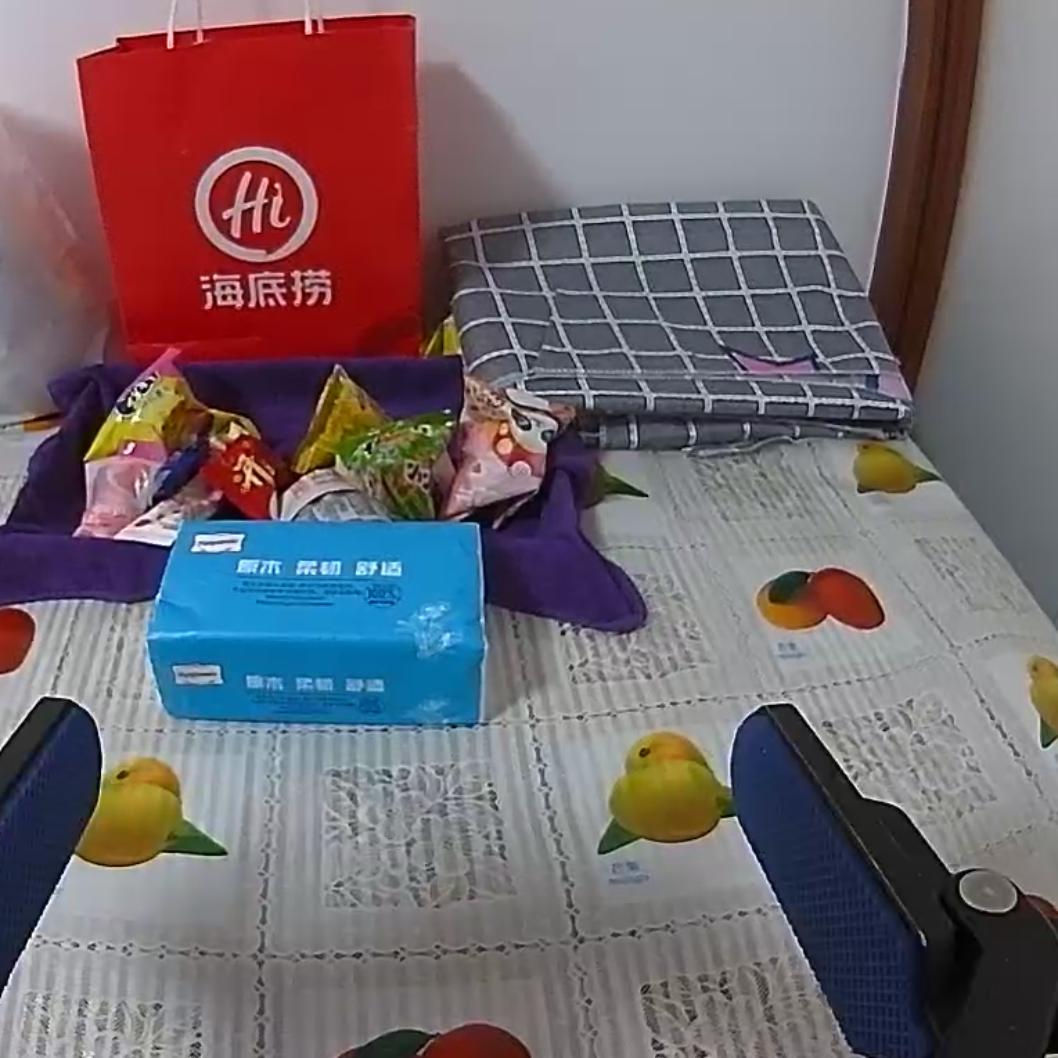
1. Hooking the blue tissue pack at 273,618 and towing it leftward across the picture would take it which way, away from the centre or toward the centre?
Away from the centre.
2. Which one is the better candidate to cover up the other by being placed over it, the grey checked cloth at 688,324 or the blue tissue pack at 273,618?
The grey checked cloth.
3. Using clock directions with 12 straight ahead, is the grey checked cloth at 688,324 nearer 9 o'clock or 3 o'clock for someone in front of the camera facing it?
9 o'clock.
